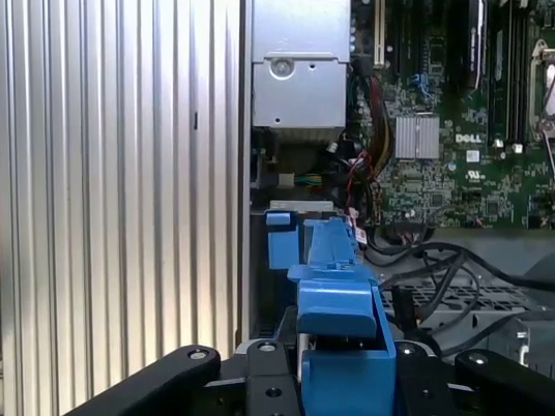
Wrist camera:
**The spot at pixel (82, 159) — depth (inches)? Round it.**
18 in.

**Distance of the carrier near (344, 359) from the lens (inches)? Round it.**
Somewhere near 4 in.

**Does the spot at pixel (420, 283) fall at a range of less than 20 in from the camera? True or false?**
true

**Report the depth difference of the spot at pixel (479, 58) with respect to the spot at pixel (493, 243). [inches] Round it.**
About -4 in.

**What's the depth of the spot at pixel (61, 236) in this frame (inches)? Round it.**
The spot at pixel (61, 236) sits about 18 in away.

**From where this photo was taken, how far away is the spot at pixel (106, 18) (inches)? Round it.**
Its depth is about 17 in.

